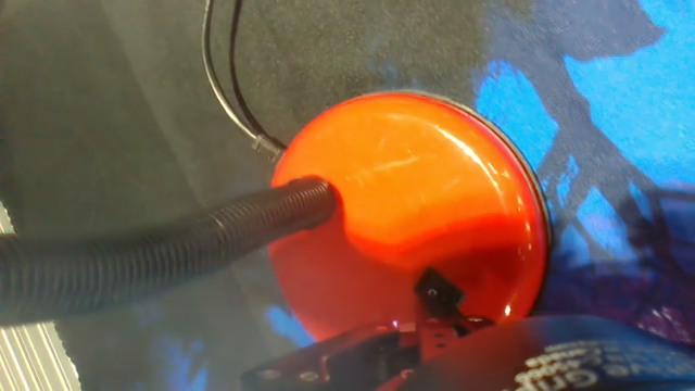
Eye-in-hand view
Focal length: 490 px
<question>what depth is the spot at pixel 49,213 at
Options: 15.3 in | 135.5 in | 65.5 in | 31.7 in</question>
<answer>15.3 in</answer>
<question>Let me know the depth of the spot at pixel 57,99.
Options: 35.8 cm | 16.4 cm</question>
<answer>35.8 cm</answer>
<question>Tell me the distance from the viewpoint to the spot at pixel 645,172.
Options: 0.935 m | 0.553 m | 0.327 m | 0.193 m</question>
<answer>0.193 m</answer>
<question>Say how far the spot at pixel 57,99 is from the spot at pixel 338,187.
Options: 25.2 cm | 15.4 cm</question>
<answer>25.2 cm</answer>
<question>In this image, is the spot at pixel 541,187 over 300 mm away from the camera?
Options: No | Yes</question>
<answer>No</answer>
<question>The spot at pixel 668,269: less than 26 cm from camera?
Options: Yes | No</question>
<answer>Yes</answer>
